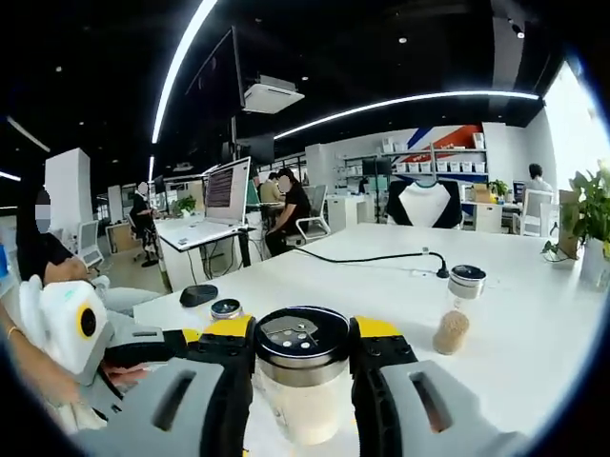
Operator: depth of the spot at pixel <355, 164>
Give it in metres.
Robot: 5.34 m
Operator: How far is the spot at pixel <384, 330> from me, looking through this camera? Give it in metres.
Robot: 0.08 m
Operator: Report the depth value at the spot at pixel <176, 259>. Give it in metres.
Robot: 1.65 m
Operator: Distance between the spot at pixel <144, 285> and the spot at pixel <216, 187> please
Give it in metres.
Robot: 2.35 m
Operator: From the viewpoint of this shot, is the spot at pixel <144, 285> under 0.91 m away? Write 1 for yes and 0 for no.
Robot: 0
